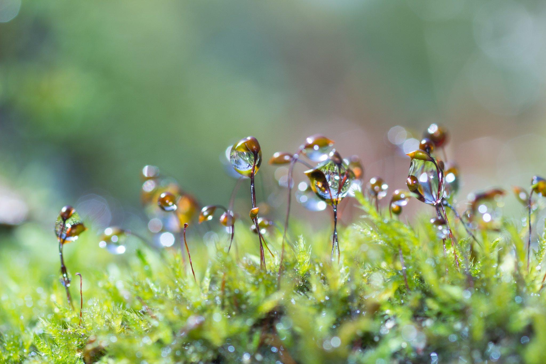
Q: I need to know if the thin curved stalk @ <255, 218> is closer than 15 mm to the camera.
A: no
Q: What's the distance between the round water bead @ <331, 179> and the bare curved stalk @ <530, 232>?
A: 1.9 cm
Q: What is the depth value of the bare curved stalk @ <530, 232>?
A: 3.6 cm
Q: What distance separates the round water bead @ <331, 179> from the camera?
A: 3.4 cm
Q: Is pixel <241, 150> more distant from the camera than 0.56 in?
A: yes
